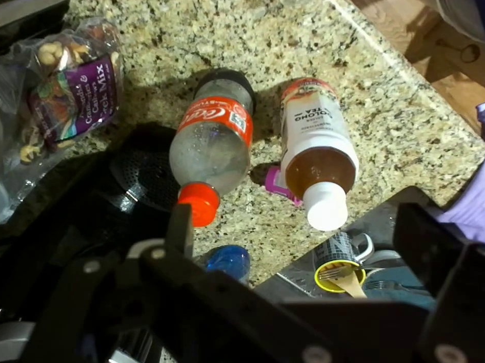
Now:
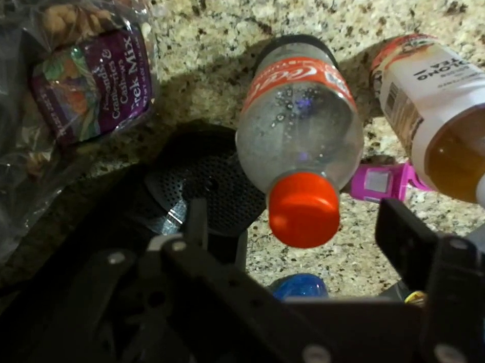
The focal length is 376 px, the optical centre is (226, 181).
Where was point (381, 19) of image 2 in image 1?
[289, 64]
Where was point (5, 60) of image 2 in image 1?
[14, 89]
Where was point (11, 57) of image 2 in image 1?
[18, 86]
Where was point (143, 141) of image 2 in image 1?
[109, 134]
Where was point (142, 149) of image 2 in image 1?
[108, 140]
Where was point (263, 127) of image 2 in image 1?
[183, 150]
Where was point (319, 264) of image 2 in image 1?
[244, 238]
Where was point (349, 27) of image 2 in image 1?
[267, 67]
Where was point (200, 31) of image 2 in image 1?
[157, 57]
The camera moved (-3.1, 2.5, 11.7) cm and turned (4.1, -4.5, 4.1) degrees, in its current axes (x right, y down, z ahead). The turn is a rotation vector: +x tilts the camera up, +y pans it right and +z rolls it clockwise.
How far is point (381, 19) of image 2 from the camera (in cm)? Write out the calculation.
Match in image 1: (289, 64)
Lens distortion: small
Corrected for the turn = (289, 64) rotated by (-4.1, 4.5, -4.1) degrees = (311, 86)
Disparity in x = 311 − 381 = -70 px
Pixels from centre = 311 − 226 = 85 px
Depth = (focal length × move right − pixels from centre × move ahead) ÷ disparity = (376 × (-3.1) − 85 × 11.7) ÷ (-70) = (-1165.6 − 994.5) ÷ (-70) = -2160.1 ÷ (-70) = 30.9 cm
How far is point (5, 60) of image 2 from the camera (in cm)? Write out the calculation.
Match in image 1: (14, 89)
Lens distortion: small
Corrected for the turn = (14, 89) rotated by (-4.1, 4.5, -4.1) degrees = (49, 134)
Disparity in y = 134 − 60 = 74 px
Pixels from centre = 134 − 181 = -47 px
Depth = (focal length × move down − pixels from centre × move ahead) ÷ disparity = (376 × 2.5 − (-47) × 11.7) ÷ 74 = (940 − (-549.9)) ÷ 74 = 1489.9 ÷ 74 = 20.1 cm
